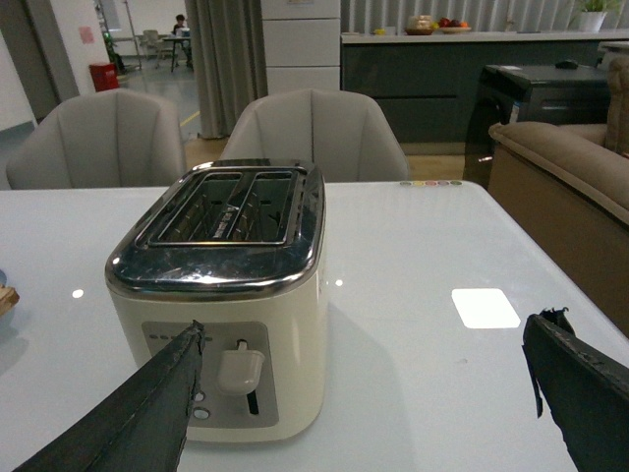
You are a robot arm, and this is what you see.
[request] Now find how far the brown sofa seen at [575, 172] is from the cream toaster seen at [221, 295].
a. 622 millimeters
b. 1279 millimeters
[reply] b
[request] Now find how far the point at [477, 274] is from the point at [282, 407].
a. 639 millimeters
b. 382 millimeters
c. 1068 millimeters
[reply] b
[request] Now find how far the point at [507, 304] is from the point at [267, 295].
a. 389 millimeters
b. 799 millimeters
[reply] a
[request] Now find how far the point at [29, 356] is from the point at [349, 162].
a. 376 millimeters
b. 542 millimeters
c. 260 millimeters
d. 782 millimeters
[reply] d
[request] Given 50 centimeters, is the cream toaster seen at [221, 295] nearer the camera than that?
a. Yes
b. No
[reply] a
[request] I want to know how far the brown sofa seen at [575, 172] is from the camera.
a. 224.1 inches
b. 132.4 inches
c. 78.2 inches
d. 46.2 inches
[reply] d
